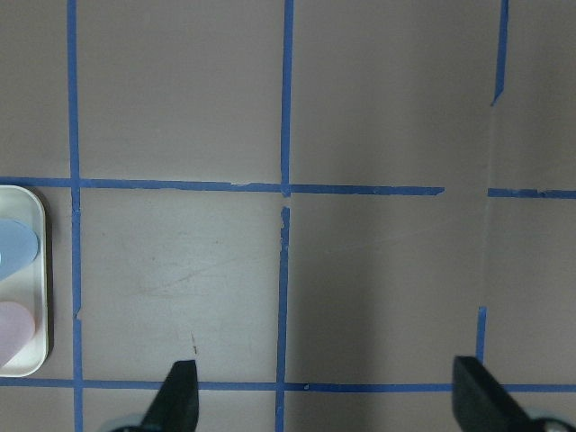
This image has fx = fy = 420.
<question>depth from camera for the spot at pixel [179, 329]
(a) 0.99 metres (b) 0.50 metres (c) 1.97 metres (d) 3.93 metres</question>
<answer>(b) 0.50 metres</answer>
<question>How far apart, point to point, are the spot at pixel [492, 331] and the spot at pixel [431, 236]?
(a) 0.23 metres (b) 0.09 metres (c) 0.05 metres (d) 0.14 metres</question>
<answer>(d) 0.14 metres</answer>
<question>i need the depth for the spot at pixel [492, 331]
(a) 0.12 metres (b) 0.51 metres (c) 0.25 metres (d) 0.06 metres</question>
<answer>(b) 0.51 metres</answer>
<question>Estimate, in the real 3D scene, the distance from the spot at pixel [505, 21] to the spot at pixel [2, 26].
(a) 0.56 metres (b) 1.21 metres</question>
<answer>(a) 0.56 metres</answer>
